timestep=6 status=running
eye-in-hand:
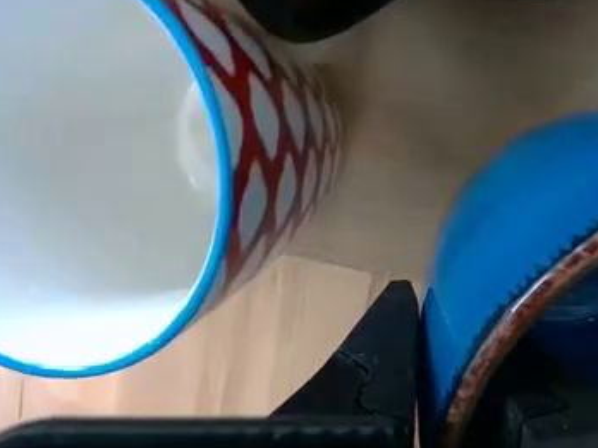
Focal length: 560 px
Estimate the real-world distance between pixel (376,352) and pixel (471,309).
1.4 cm
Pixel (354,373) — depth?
6.9 cm
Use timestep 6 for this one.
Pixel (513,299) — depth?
6.3 cm
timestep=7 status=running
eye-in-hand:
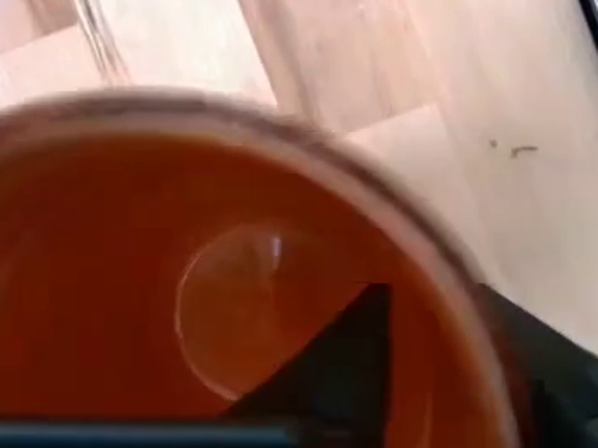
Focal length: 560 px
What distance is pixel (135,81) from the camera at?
16.6 cm
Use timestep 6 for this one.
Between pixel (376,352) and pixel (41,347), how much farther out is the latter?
3.4 cm
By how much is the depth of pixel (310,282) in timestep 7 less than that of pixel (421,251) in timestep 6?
3.9 cm
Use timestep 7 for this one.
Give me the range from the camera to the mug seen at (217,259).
15.5 cm
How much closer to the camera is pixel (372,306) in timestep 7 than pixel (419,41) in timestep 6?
8.6 cm
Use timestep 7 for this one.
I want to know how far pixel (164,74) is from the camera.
16.5 cm
